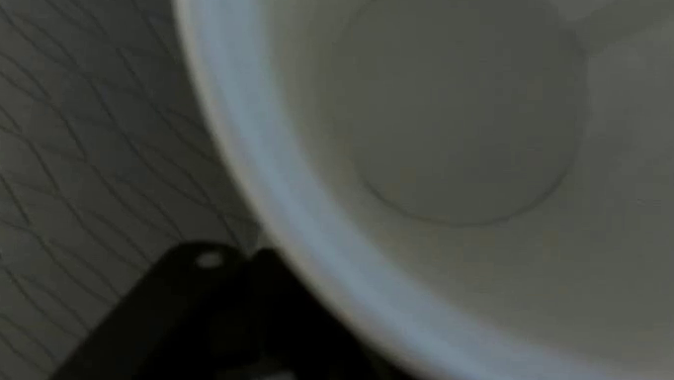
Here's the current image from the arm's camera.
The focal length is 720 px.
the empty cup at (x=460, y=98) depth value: 0.17 m
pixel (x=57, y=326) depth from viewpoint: 0.17 m
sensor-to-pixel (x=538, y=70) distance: 0.17 m
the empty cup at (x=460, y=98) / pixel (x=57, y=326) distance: 0.11 m
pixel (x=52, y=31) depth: 0.18 m
